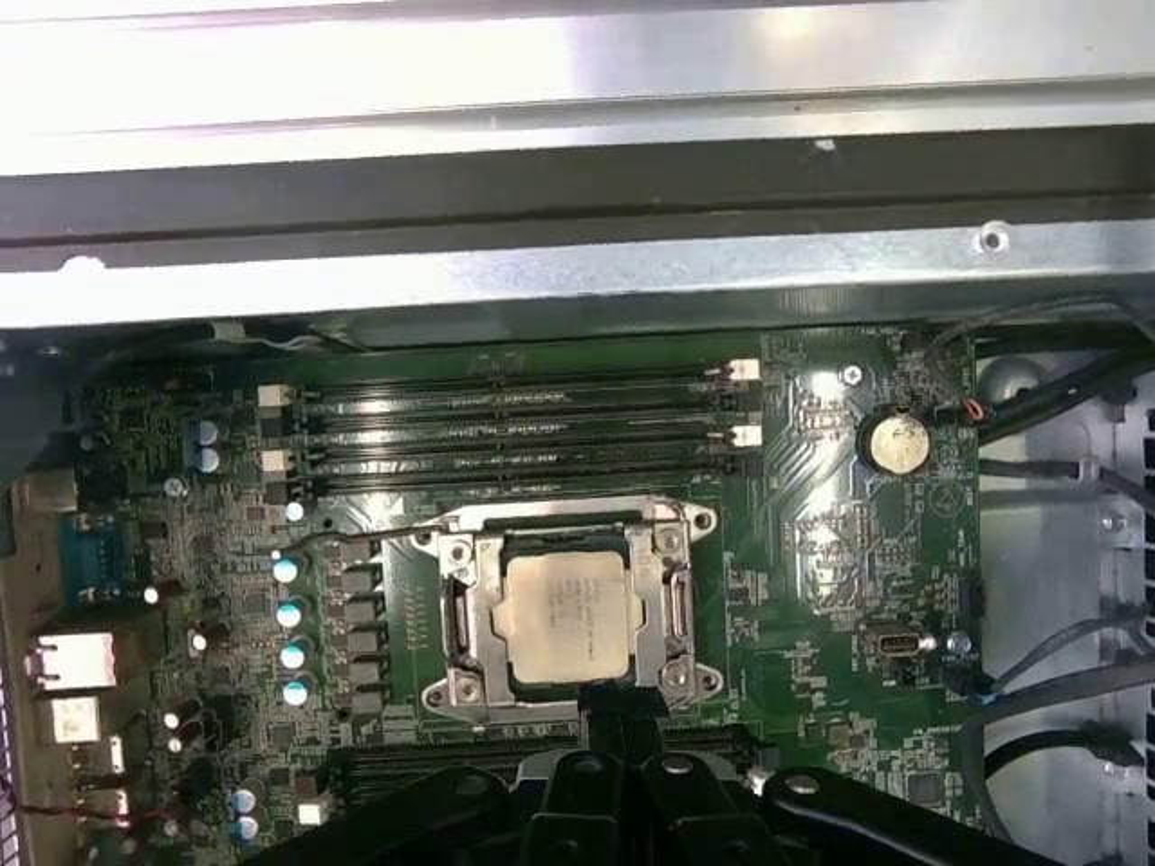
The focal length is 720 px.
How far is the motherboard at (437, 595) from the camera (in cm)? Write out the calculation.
Physical span ≈ 30.8 cm
Edge pixels: (56, 618), (975, 565)
Apparent span = sqrt((975 - 56)^2 + (618 - 565)^2) = 921 px
Distance from the camera = focal length * physical span / apparent span = 720 * 30.8 / 921 = 24.1 cm
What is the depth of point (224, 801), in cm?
24.7
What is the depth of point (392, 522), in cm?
24.4
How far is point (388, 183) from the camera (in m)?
0.089
